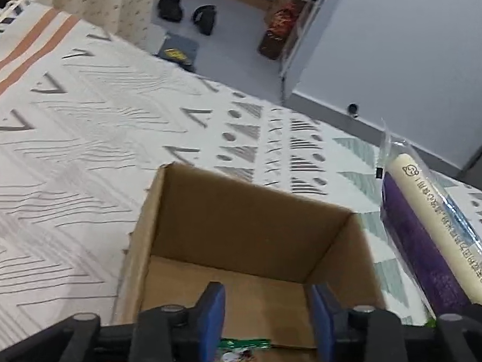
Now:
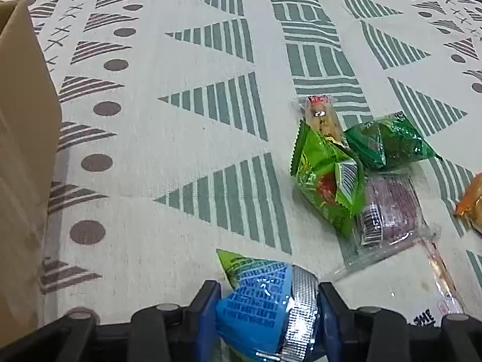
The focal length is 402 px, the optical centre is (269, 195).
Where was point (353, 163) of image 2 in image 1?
hidden
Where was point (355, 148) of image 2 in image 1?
hidden
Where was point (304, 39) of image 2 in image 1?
hidden
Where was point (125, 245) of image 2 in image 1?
hidden
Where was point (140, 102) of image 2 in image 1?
hidden
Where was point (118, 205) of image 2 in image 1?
hidden
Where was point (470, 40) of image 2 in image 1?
out of view
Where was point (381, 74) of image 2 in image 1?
hidden
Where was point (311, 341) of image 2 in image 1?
out of view
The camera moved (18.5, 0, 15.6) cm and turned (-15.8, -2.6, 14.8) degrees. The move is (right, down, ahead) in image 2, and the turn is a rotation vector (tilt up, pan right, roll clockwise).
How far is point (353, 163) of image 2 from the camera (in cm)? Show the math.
Same point in image 1: hidden, so can't triangulate
Depth ≈ 21.8 cm
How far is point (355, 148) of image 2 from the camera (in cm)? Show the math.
Same point in image 1: hidden, so can't triangulate
Depth ≈ 25.0 cm
